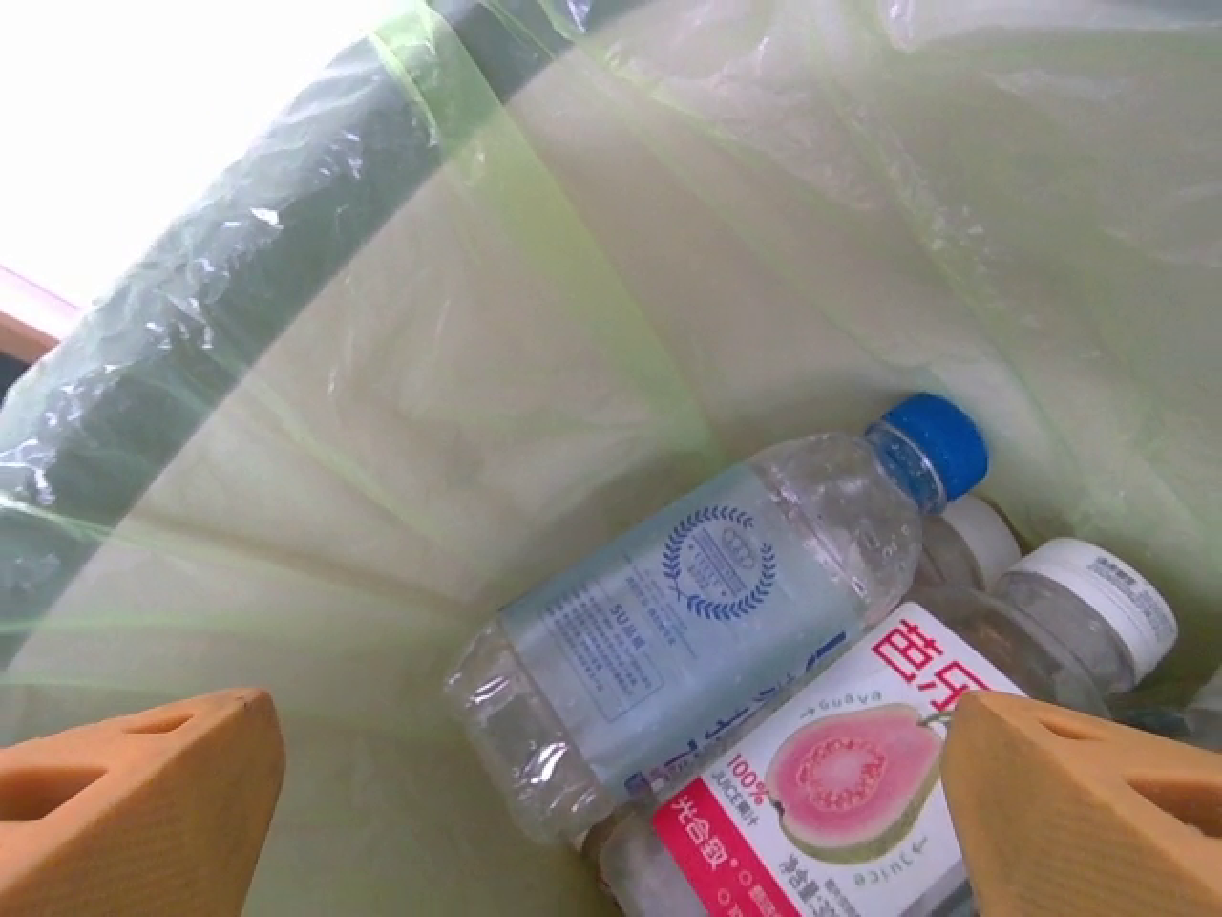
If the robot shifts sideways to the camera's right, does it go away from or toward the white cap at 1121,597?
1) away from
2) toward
2
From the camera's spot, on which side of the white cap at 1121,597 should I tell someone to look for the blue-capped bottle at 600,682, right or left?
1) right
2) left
2
